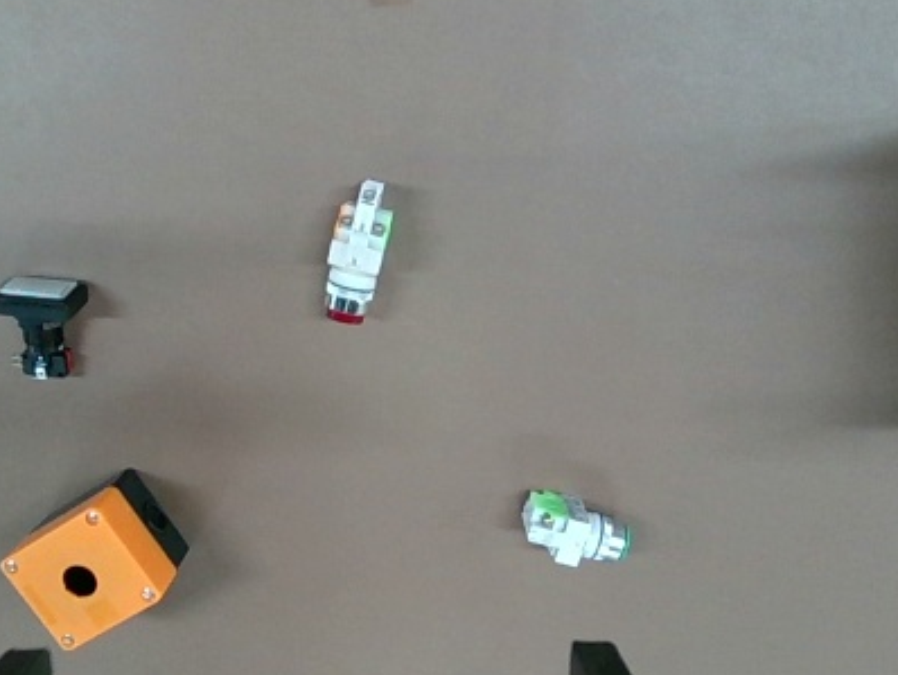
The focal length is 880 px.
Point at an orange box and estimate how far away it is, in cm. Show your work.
Position in the image: (102, 560)
Endpoints: (61, 511), (134, 612)
Span in pixels = √((134 − 61)² + (612 − 511)²) = 125 px
Actual span ≈ 7.5 cm
Depth = focal length × actual span / span in pixels = 880 × 7.5 / 125 = 52.8 cm
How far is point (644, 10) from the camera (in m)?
0.481
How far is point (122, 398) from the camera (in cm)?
56.3
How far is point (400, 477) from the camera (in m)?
0.563
